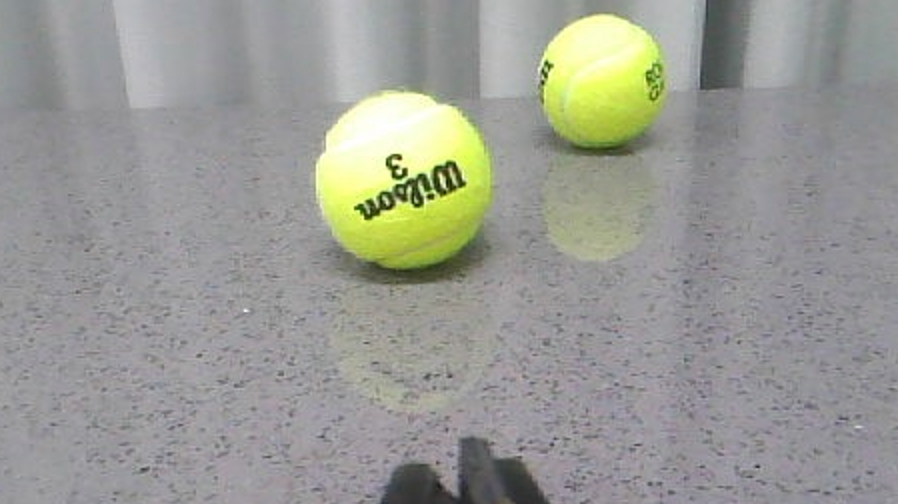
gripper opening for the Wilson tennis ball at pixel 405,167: 7 cm
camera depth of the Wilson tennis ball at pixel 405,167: 36 cm
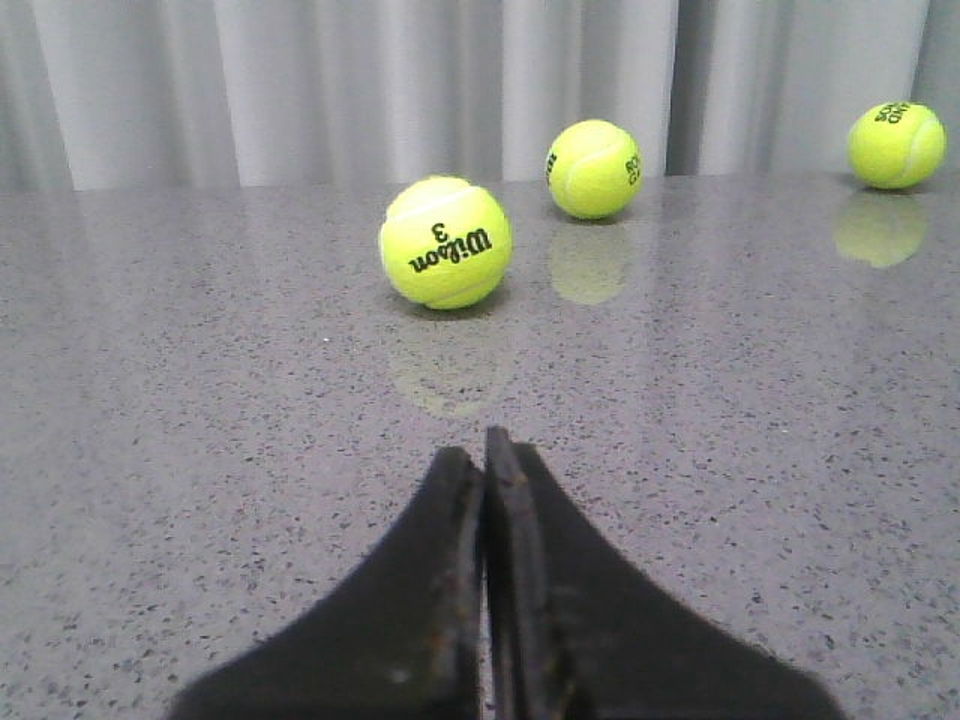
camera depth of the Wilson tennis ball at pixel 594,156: 50 cm
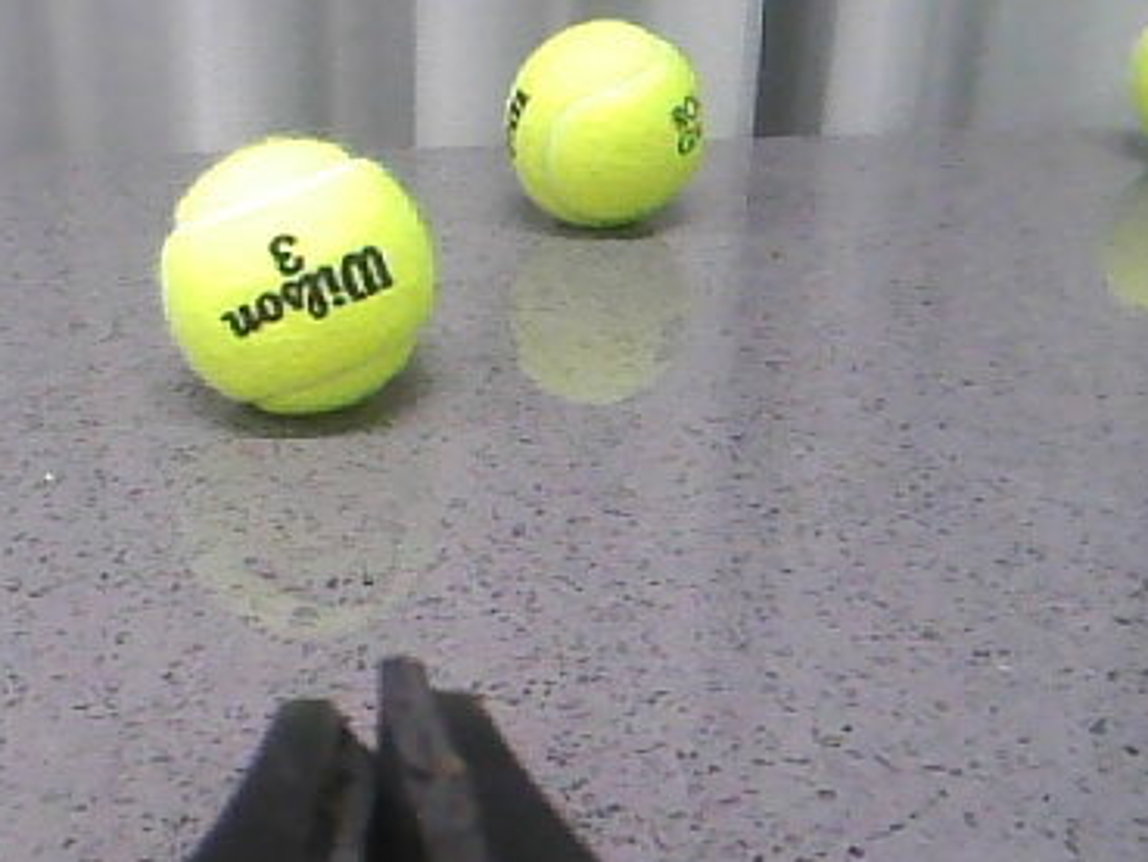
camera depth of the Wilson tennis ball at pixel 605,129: 50 cm
